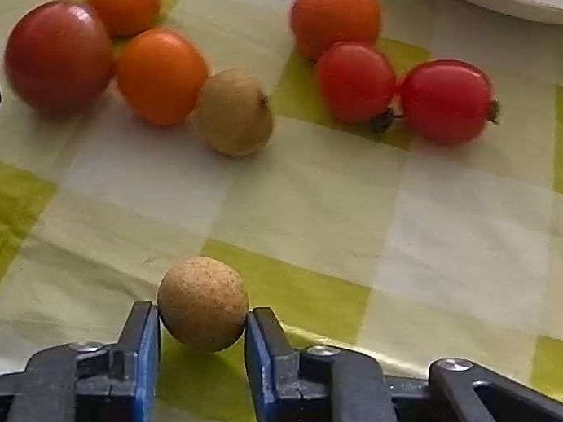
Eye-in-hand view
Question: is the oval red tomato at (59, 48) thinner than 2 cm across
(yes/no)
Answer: No.

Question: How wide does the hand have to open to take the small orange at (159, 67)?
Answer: Best guess: 3.3 cm.

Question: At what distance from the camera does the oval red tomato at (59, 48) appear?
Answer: Its depth is about 20.5 cm.

